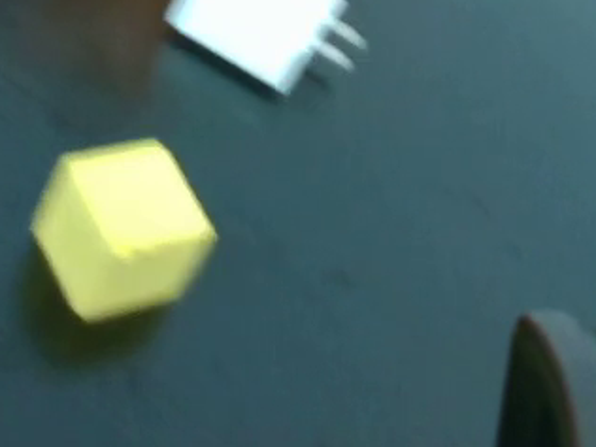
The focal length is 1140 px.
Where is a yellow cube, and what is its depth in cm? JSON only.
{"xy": [125, 234], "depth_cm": 32.4}
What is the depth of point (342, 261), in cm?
39.2
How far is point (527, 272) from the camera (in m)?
0.417
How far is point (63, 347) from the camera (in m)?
0.333
